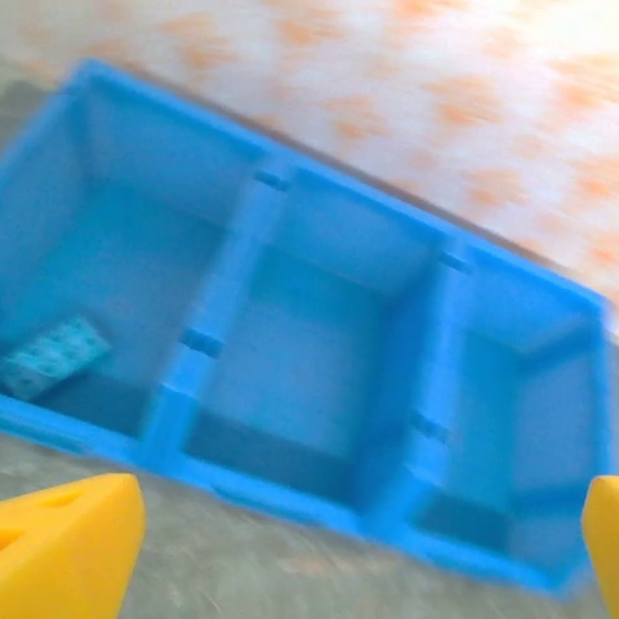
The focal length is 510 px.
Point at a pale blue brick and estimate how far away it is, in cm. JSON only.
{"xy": [54, 357], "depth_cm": 34.4}
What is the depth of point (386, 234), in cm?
42.2
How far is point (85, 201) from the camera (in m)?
0.418
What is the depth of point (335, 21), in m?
0.376
